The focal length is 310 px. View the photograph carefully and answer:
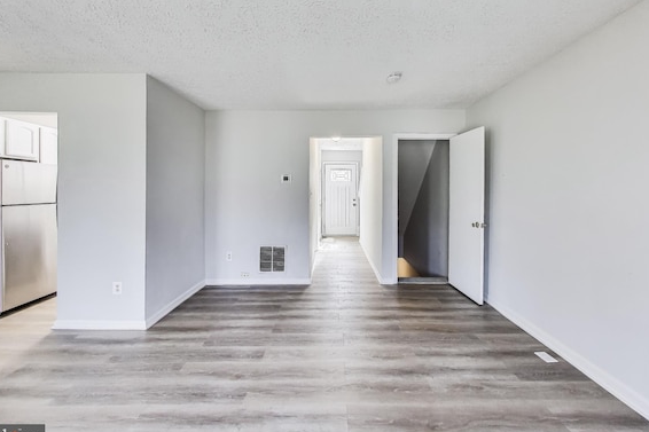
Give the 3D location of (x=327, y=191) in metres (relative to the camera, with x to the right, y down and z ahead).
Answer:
(0.09, -0.67, 8.33)

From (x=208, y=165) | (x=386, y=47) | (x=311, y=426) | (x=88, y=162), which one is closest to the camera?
(x=311, y=426)

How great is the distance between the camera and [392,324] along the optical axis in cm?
277

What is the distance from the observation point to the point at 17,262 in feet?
9.92

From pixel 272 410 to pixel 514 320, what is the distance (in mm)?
2271

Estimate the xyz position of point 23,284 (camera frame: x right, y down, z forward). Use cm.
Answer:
(-294, 67, 311)

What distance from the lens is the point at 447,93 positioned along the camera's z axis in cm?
312

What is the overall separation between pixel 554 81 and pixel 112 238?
12.3ft

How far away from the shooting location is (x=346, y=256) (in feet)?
19.0

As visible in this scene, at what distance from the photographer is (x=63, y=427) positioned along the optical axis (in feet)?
5.28

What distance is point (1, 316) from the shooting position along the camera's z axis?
117 inches

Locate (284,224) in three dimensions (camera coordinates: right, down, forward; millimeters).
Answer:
(-502, 98, 3963)

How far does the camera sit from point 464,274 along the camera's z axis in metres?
3.52

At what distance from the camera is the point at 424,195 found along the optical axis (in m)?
5.17

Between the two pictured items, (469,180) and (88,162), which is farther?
(469,180)

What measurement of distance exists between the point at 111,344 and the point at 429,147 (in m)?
4.47

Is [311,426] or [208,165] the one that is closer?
[311,426]

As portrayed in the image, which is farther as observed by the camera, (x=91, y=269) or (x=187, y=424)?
(x=91, y=269)

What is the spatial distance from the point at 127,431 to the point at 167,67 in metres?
2.47

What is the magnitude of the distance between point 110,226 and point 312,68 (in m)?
2.17

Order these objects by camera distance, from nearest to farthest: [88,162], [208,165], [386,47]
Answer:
[386,47]
[88,162]
[208,165]

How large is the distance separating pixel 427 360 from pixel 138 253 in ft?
8.14

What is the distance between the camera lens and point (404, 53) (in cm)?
219
